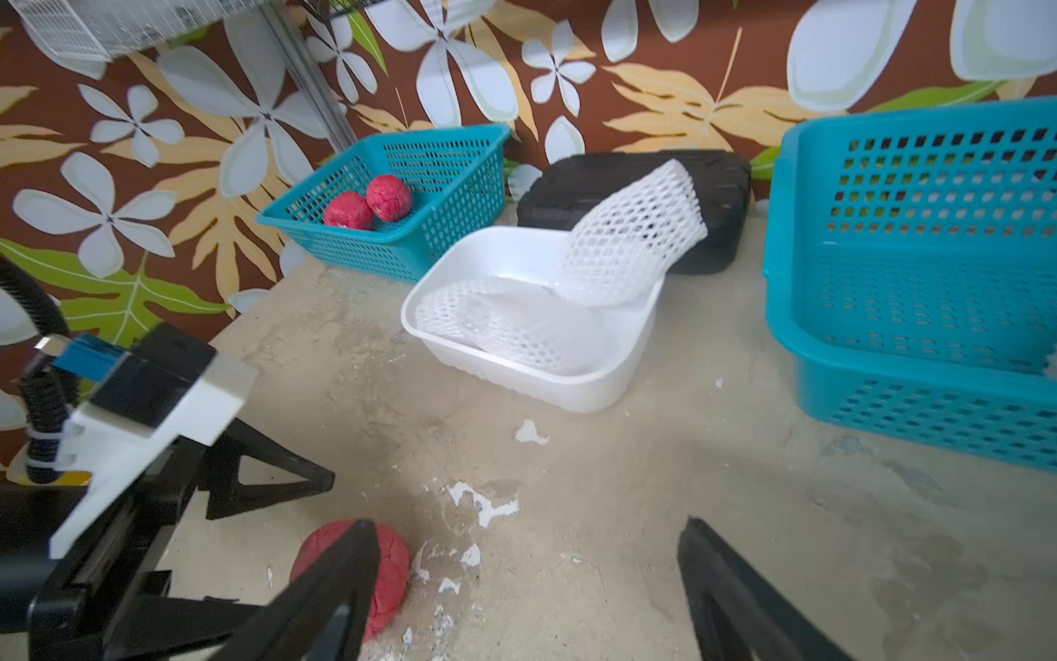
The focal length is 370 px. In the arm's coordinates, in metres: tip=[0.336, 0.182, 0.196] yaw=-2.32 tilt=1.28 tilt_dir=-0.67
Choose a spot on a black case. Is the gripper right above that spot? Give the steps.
Black case: pixel (578, 182)
Spot straight below the gripper: (608, 657)
Error right in the image ≈ 0.034 m (as if seen from straight overhead; perspective puts the point's pixel left of the landing spot)
Error up in the image ≈ 0.403 m
Image right, in the arm's axes = (cos(yaw), sin(yaw)) = (cos(-2.32), sin(-2.32)) = (-0.681, -0.732)
Image up, in the arm's axes = (-sin(yaw), cos(yaw)) = (0.732, -0.681)
Move = error right × image right + error up × image up = 0.034 × (-0.681, -0.732) + 0.403 × (0.732, -0.681) = (0.272, -0.299) m
New position = tip + move = (0.336, 0.182) + (0.272, -0.299) = (0.608, -0.117) m
Length of the move = √(0.272² + (-0.299)²) = 0.404 m
Lined up (within 0.02 m)? 0.404 ≥ 0.02, so no
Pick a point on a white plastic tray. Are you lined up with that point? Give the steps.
White plastic tray: pixel (519, 253)
Spot straight below the gripper: (608, 657)
Error right in the image ≈ -0.046 m
Error up in the image ≈ 0.337 m
Image right, in the arm's axes = (cos(yaw), sin(yaw)) = (cos(-2.32), sin(-2.32)) = (-0.681, -0.732)
Image up, in the arm's axes = (-sin(yaw), cos(yaw)) = (0.732, -0.681)
Move = error right × image right + error up × image up = -0.046 × (-0.681, -0.732) + 0.337 × (0.732, -0.681) = (0.278, -0.196) m
New position = tip + move = (0.336, 0.182) + (0.278, -0.196) = (0.614, -0.014) m
Length of the move = √(0.278² + (-0.196)²) = 0.340 m
Lined up (within 0.02 m)? 0.340 ≥ 0.02, so no
